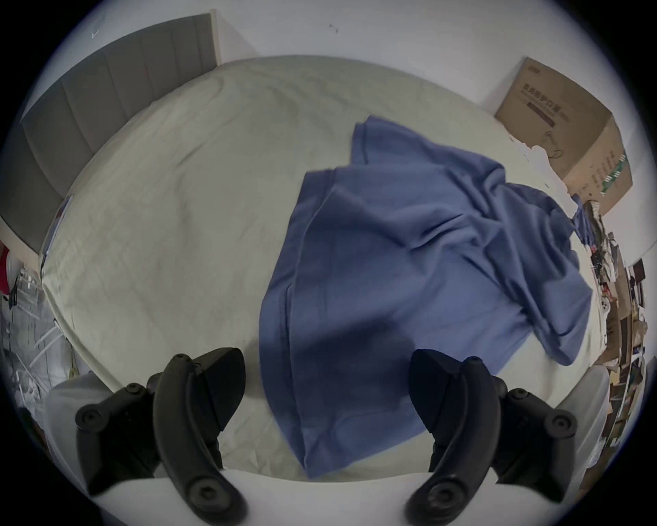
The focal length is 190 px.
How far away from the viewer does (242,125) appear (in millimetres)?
197

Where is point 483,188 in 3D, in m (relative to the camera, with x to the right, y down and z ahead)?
(0.204, -0.099, 0.190)

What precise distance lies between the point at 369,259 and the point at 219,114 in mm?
315

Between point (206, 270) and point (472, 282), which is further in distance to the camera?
point (472, 282)

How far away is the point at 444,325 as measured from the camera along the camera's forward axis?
14.2 cm

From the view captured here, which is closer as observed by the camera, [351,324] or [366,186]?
[351,324]

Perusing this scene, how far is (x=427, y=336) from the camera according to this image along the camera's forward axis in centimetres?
13.7

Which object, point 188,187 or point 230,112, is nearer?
point 188,187

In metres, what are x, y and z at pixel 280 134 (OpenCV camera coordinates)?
(-0.056, -0.149, 0.188)

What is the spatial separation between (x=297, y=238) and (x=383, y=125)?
0.192 m

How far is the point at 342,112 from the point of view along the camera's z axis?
22.6cm

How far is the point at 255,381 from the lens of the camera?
0.105 metres

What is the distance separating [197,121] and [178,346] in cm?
32.2

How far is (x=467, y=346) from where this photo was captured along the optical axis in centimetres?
13.5

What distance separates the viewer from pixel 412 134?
0.192 m

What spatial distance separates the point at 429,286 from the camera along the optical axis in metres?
0.150

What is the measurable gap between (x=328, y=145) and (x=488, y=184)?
0.204m

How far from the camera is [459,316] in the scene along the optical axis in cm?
14.7

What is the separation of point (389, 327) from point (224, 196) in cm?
17.0

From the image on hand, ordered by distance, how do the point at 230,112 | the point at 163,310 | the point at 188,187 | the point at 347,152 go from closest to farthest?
1. the point at 163,310
2. the point at 188,187
3. the point at 347,152
4. the point at 230,112

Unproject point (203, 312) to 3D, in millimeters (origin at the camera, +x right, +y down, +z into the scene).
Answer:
(-83, 32, 110)

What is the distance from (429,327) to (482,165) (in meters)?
0.227

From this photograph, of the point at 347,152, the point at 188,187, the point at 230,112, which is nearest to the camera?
the point at 188,187
